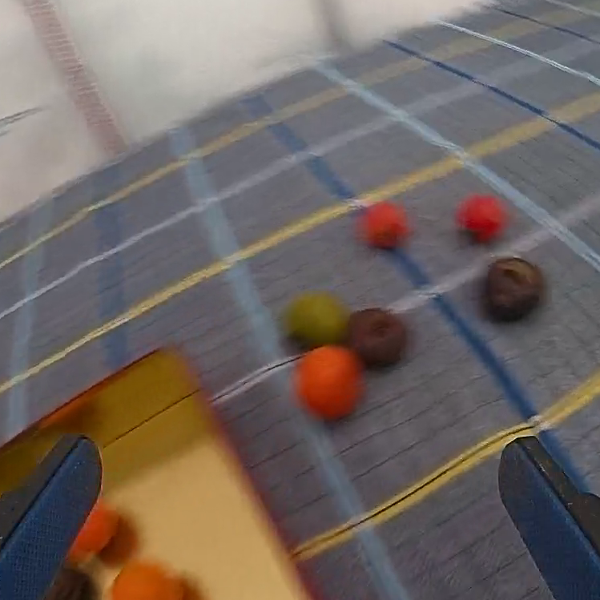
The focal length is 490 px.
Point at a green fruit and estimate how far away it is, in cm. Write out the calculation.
Location: (316, 320)
Edges: (284, 320), (348, 320)
Apparent size = 348 - 284 = 64 px
Actual size ≈ 3.6 cm
Depth = focal length × actual size / apparent size = 490 × 3.6 / 64 = 27.6 cm
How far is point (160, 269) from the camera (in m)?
0.40
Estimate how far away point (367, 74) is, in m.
0.56
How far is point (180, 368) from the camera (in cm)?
27.6
